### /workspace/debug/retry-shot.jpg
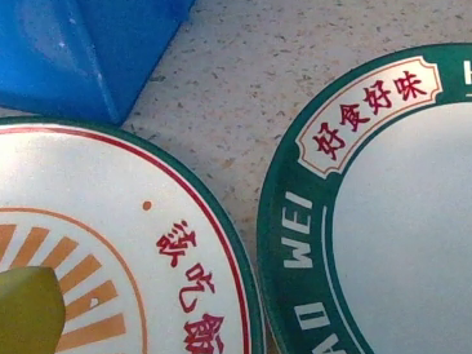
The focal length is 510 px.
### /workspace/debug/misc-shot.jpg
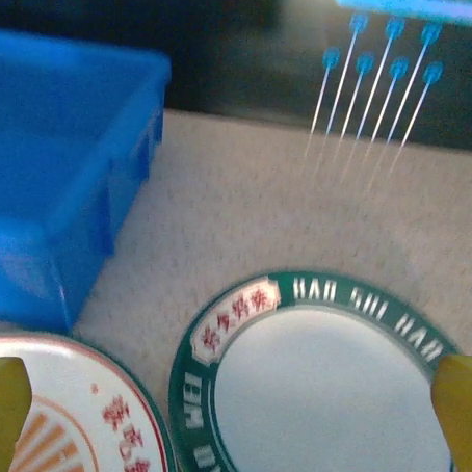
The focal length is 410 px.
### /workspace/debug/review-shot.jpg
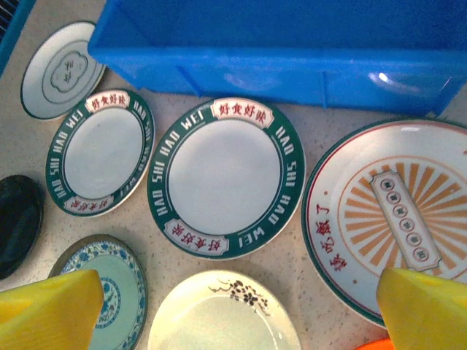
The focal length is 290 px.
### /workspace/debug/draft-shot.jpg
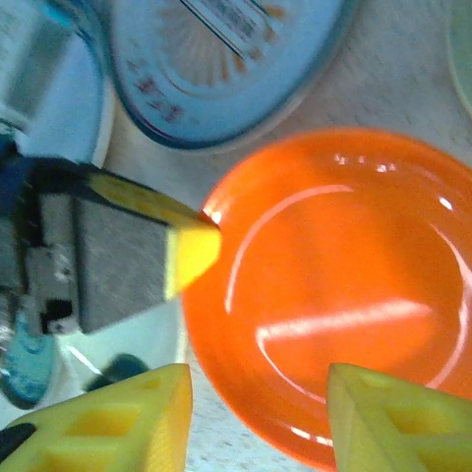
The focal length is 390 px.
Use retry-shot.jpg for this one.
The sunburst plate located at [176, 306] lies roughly 80 mm from the fingertips.
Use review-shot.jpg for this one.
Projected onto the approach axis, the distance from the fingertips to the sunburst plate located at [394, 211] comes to 143 mm.
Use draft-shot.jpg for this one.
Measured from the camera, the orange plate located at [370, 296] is 173 mm away.
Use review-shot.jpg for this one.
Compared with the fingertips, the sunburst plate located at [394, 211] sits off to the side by 139 mm to the right.
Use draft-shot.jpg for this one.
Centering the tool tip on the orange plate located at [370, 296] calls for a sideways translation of 51 mm to the right.
